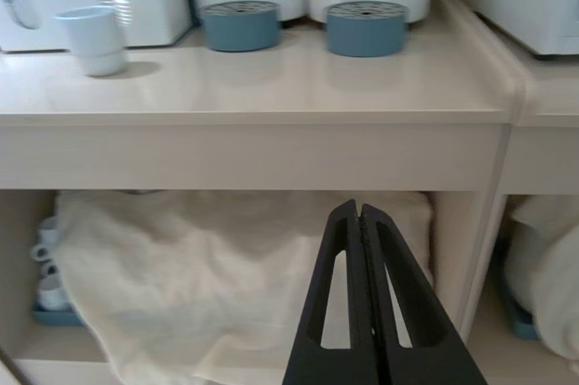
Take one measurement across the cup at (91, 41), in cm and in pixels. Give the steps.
Real size ≈ 6.9 cm
Edge pixels: (69, 49), (121, 32)
Size in the image = √((121 - 69)² + (49 - 32)²) = 55 px
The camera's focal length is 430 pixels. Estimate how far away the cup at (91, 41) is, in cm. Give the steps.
Distance = focal length · real size / size in the image = 430 · 6.9 / 55 = 53.9 cm
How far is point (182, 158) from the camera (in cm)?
51.7
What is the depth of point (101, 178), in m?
0.543
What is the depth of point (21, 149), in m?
0.522
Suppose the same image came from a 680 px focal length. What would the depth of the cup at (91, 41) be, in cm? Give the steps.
Distance = focal length · real size / size in the image = 680 · 6.9 / 55 = 85.3 cm
